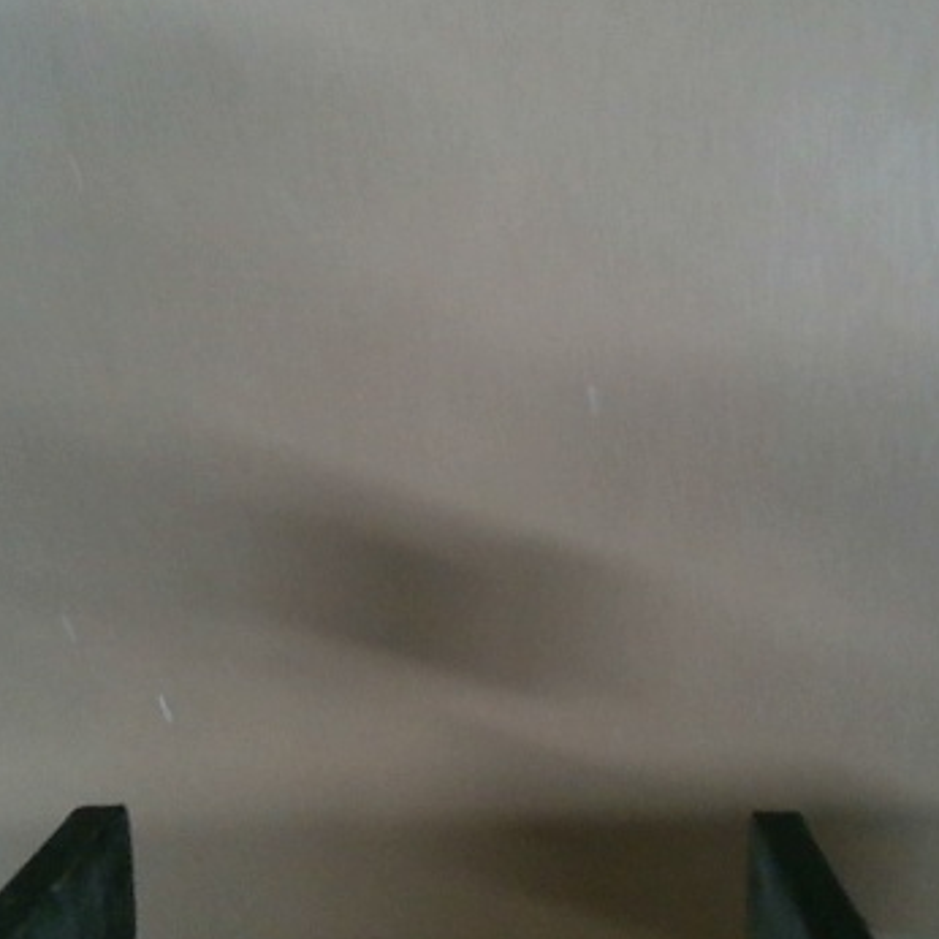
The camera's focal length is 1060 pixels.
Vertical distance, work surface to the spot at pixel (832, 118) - 0.000 meters.
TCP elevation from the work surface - 0.056 meters.
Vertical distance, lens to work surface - 0.196 meters.
